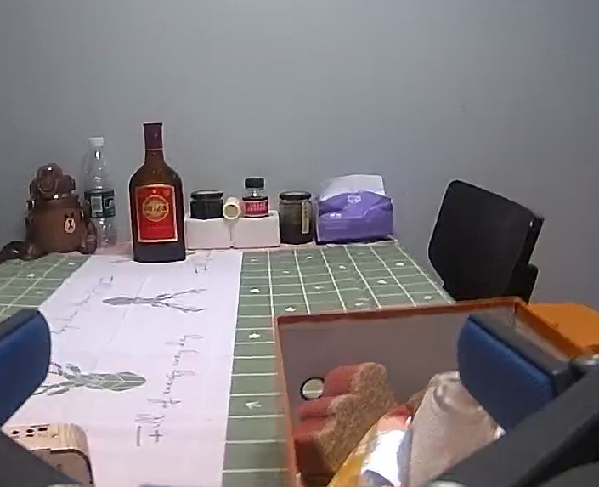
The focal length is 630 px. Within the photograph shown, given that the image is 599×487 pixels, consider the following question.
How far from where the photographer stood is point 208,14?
123.3 cm

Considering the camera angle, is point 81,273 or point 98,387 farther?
point 81,273

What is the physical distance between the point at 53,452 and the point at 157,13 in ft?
3.433

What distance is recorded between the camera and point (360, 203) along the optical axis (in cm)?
125.4

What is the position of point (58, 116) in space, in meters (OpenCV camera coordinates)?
(-0.506, -0.261, 1.253)

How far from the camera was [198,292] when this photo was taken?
978 millimetres

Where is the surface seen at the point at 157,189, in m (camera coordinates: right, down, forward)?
(-0.255, -0.095, 1.129)

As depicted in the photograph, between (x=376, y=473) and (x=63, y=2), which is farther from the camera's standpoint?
(x=63, y=2)

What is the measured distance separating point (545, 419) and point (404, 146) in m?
1.277

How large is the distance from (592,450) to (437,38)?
4.286ft

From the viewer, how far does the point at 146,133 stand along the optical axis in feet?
3.665

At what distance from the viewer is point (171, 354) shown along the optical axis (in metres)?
0.736

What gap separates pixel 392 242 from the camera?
1270 millimetres

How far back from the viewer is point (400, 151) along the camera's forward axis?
1.323 metres

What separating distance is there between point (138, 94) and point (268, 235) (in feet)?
1.296

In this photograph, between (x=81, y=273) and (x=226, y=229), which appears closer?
(x=81, y=273)

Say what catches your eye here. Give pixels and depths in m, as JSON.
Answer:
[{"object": "brown sponge", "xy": [356, 406], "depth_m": 0.463}, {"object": "white cloth", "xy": [445, 423], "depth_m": 0.378}]

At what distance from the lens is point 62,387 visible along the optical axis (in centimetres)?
63.9
